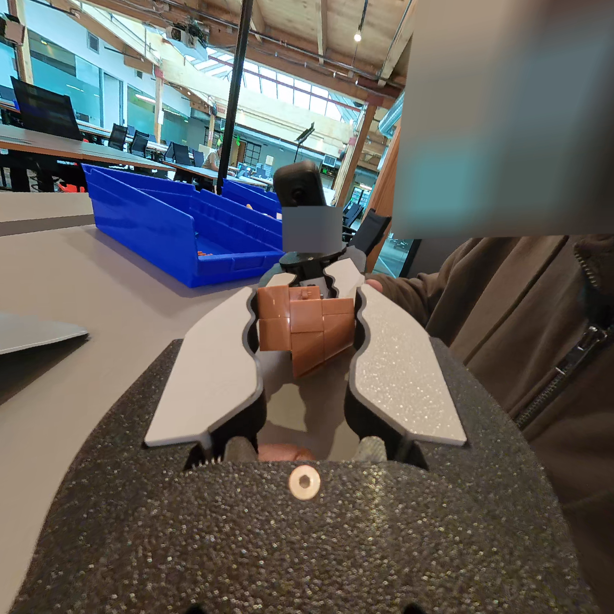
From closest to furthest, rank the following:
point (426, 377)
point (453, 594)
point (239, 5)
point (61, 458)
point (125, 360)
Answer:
1. point (453, 594)
2. point (426, 377)
3. point (61, 458)
4. point (125, 360)
5. point (239, 5)

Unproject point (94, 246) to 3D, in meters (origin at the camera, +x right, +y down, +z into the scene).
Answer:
(-0.331, -0.095, 0.402)

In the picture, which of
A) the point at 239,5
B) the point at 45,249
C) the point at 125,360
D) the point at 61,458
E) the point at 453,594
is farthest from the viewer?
the point at 239,5

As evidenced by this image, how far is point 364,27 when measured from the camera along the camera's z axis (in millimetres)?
4026

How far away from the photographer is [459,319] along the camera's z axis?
1.050 feet

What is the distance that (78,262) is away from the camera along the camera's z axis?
0.344 meters

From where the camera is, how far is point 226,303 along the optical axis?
0.110 metres

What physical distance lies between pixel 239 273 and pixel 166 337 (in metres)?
0.190

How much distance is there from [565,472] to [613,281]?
0.123 metres

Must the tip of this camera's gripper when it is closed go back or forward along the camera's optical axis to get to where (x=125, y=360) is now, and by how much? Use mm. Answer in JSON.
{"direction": "forward", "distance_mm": 80}

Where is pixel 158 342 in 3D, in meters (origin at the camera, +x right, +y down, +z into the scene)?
(-0.148, 0.035, 0.255)

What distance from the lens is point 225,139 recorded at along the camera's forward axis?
4.660 feet

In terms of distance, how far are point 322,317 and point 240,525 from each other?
8.7cm

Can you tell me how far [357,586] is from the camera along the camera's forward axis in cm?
3.8

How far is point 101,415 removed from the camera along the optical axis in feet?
0.578

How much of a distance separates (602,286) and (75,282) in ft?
1.597

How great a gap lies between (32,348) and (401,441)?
28.1 cm

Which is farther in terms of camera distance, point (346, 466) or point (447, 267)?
point (447, 267)

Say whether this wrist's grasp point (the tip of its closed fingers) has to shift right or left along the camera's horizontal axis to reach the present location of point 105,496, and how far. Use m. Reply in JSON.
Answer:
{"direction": "left", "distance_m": 0.039}

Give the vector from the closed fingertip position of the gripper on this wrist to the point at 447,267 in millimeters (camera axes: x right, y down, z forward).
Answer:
(217, -52, 252)

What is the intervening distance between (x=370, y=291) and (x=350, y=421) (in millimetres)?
62

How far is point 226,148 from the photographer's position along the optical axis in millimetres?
1441

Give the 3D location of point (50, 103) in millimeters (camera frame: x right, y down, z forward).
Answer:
(-2277, -1805, 2288)

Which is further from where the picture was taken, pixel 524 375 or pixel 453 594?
pixel 524 375

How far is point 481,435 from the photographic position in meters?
0.062

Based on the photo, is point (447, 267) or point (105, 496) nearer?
point (105, 496)

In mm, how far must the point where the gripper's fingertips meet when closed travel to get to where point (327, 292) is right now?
115
